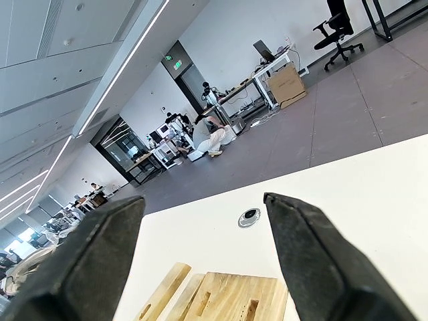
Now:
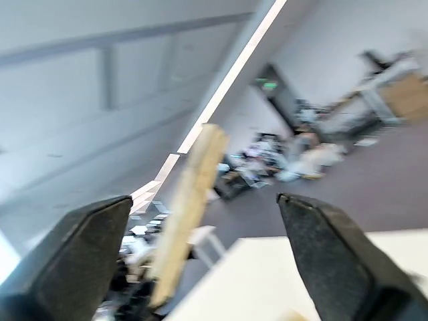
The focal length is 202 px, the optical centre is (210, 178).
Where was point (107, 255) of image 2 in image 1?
on the gripper
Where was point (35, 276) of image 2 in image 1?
on the gripper
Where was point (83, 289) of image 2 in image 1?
on the gripper
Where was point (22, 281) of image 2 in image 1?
on the gripper
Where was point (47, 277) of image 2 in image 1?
on the gripper
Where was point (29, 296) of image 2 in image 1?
on the gripper
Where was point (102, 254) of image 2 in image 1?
on the gripper
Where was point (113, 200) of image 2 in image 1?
on the gripper
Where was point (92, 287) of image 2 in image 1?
on the gripper
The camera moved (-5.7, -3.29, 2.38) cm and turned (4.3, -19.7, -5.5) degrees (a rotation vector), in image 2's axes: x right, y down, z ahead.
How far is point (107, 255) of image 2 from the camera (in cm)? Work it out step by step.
In image 1: it moves with the camera, so can't triangulate
Depth ≈ 7.5 cm
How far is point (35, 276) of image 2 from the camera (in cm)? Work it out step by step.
In image 1: it moves with the camera, so can't triangulate
Depth ≈ 4.8 cm
